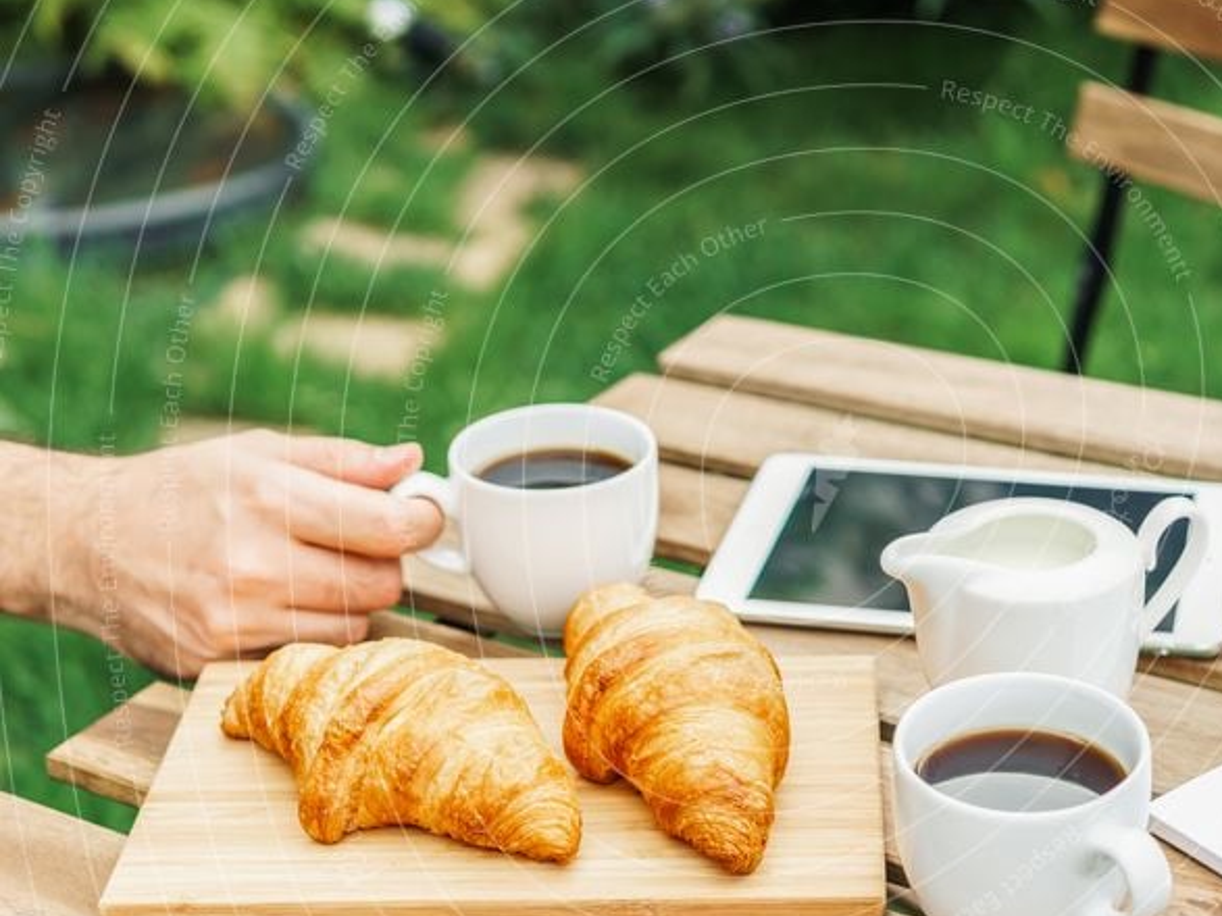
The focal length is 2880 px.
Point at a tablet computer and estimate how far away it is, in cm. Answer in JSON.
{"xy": [889, 500], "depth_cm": 114.1}
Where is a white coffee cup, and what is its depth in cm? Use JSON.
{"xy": [1029, 850], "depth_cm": 85.1}
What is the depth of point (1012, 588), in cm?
95.0
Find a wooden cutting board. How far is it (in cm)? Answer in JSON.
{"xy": [456, 887], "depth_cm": 90.9}
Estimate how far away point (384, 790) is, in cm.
92.4
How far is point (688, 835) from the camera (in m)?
0.915
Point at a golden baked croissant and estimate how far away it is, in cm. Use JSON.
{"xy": [409, 748], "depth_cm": 92.5}
